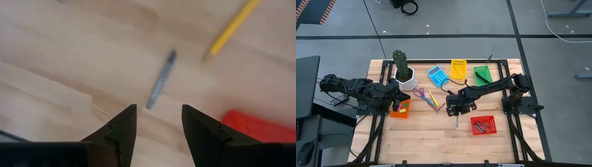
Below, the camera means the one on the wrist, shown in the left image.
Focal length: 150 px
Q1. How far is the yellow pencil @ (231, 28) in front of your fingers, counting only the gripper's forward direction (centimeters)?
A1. 5.5cm

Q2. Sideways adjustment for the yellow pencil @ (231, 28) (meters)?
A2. 0.070m to the right

